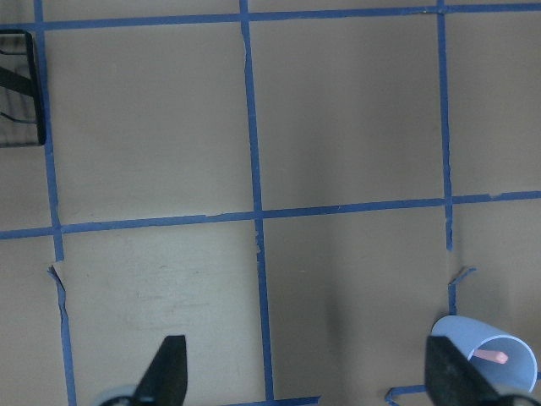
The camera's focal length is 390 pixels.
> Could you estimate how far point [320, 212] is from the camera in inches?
~19.2 in
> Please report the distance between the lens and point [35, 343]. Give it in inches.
~18.6 in
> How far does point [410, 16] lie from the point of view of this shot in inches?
~19.0 in
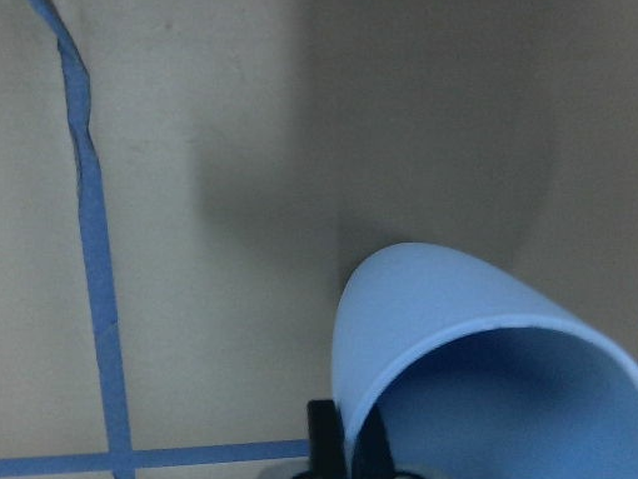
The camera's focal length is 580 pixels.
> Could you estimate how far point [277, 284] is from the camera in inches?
~9.8 in
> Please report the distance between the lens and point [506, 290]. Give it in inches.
~6.7 in
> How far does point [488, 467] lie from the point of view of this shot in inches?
~7.6 in
